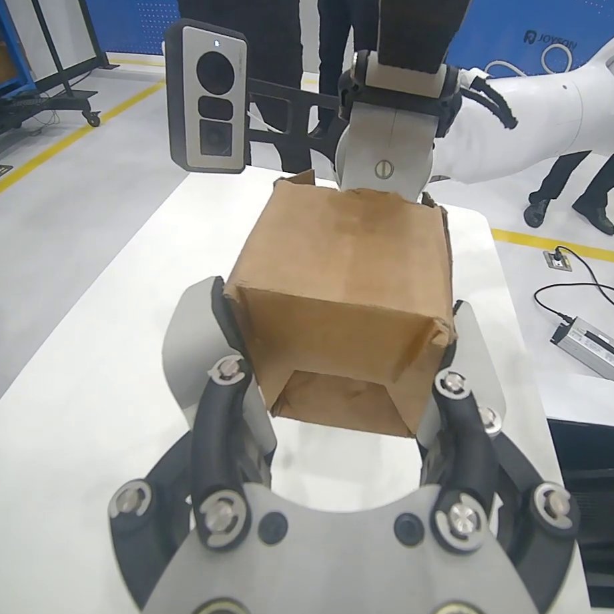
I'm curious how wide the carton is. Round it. Roughly 7 cm.
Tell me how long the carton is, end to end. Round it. It comes to about 10 cm.
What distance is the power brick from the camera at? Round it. It's about 115 cm away.
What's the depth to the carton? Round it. 11 cm.
